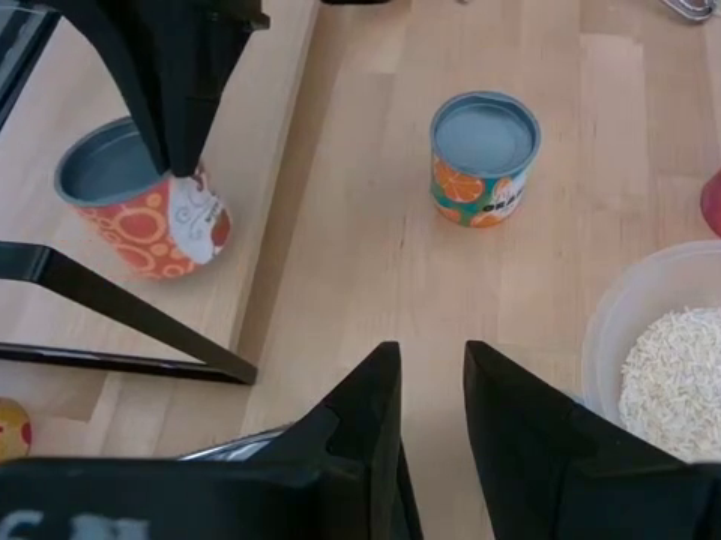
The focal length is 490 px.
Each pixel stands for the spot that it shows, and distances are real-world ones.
Query: What's the straight distance from point (651, 423) over to point (485, 57)?
Result: approx. 29.1 centimeters
Query: how far away is point (485, 57) from the camera in this shot
Result: approx. 38.4 centimeters
Query: I need to know if point (532, 159) is closer than 50 centimeters to the camera. Reply YES or NO.
Result: YES
Query: how far apart point (287, 467) and point (579, 204)
Result: approx. 32.9 centimeters
Query: How far back from the lens is point (579, 204)?
Result: approx. 32.1 centimeters
